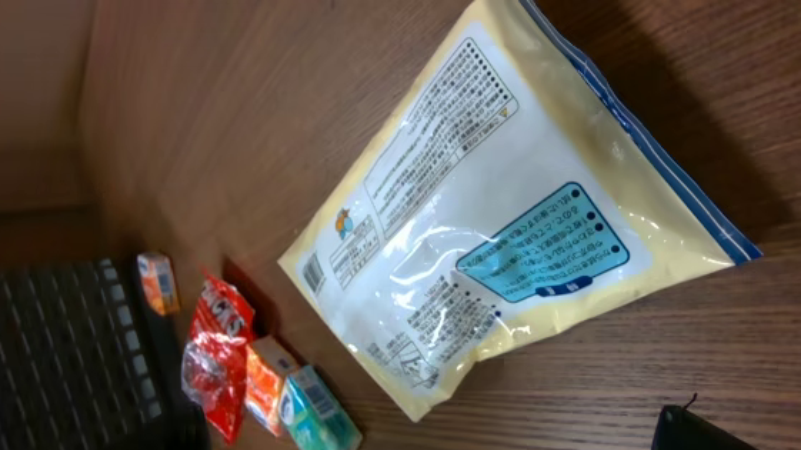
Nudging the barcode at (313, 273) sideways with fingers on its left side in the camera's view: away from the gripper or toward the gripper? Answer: toward the gripper
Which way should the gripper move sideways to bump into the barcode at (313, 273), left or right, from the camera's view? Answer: left
